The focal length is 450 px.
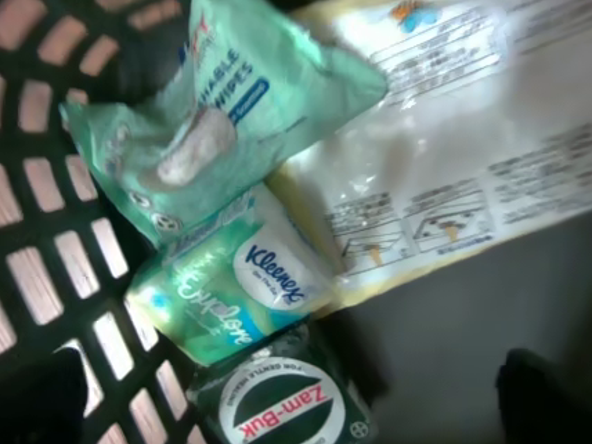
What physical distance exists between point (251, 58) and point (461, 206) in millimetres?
97

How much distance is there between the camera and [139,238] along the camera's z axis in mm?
213

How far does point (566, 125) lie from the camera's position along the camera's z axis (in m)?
0.157

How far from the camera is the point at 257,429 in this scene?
201 millimetres

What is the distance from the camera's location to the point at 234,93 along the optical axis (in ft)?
0.473

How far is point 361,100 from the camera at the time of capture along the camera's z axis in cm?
16.0

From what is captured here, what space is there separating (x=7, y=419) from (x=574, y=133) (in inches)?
7.04

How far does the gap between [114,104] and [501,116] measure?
15.6 centimetres

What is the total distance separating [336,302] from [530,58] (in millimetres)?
123

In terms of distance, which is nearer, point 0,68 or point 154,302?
point 0,68

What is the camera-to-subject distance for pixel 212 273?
0.172 meters

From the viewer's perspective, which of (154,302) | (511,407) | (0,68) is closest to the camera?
(511,407)

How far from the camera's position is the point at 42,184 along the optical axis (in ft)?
0.540

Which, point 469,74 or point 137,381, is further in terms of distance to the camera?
point 137,381

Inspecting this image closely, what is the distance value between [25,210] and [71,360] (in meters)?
0.086

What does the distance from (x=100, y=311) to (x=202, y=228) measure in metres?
0.052

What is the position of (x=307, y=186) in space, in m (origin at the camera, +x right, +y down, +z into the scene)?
(0.005, -0.015, 0.188)

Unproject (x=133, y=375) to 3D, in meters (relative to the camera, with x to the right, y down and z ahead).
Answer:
(-0.067, 0.063, 0.183)

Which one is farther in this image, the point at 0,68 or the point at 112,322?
the point at 112,322

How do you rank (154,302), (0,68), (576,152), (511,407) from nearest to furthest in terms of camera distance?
(511,407)
(0,68)
(576,152)
(154,302)

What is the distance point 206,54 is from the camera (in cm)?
14.3

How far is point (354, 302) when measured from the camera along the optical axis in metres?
0.207

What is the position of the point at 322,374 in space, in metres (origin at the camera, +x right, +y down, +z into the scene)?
(0.012, 0.066, 0.196)
